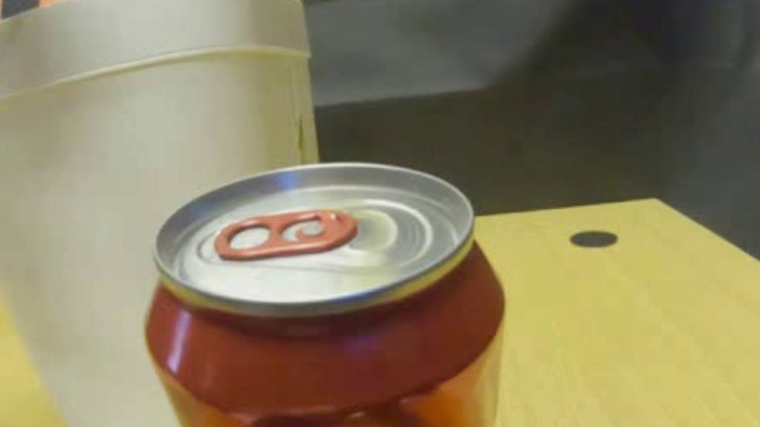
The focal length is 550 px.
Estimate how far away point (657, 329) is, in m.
0.376
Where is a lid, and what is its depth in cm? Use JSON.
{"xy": [323, 239], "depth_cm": 8.9}
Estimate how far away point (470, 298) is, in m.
0.087
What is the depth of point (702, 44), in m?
0.578
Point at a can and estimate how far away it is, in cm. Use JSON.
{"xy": [323, 329], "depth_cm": 7.7}
